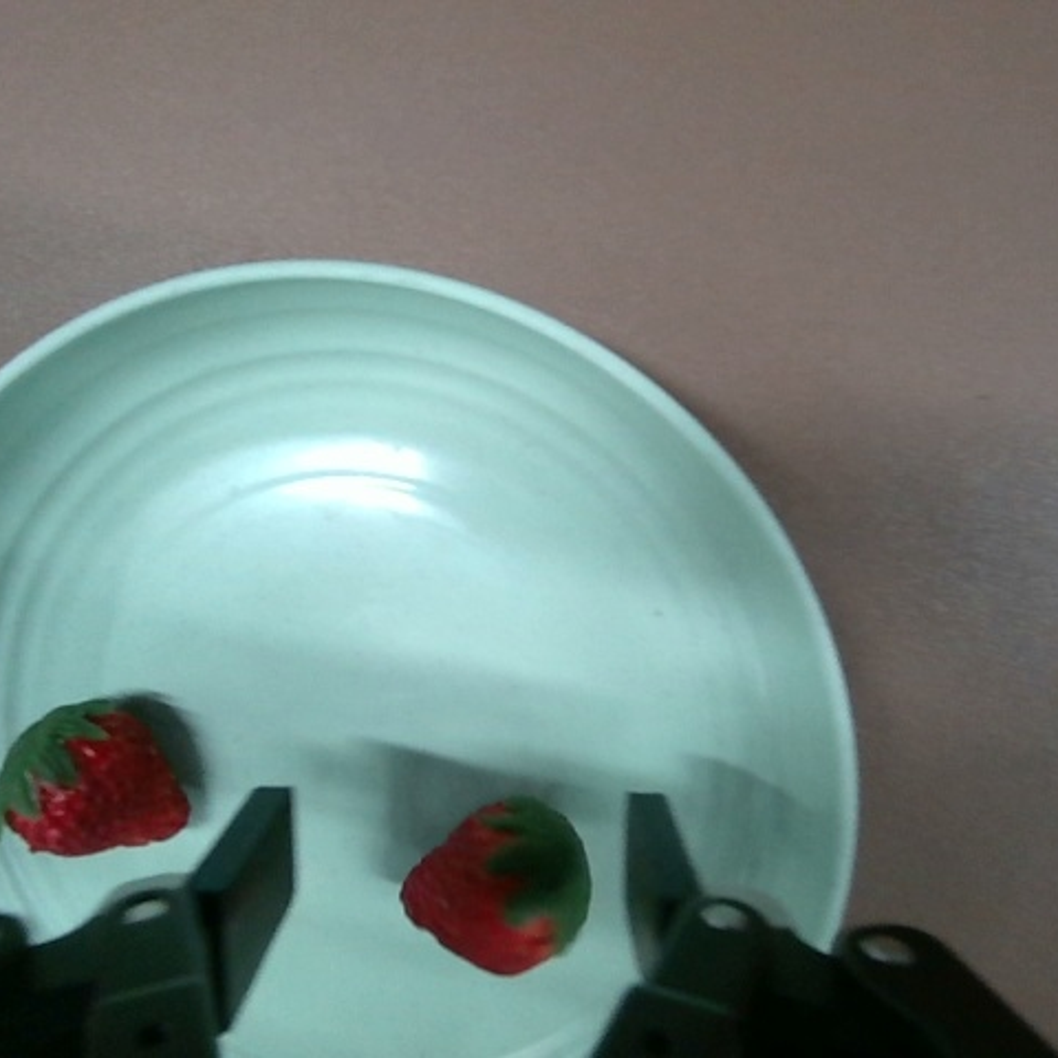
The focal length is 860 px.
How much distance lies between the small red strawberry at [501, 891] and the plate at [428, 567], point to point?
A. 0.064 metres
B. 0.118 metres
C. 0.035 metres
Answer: A. 0.064 metres
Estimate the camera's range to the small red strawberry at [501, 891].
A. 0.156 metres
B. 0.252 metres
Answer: A. 0.156 metres
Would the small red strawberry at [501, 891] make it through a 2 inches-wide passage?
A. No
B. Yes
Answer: B. Yes
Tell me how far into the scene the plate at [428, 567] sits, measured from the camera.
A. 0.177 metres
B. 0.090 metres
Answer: A. 0.177 metres
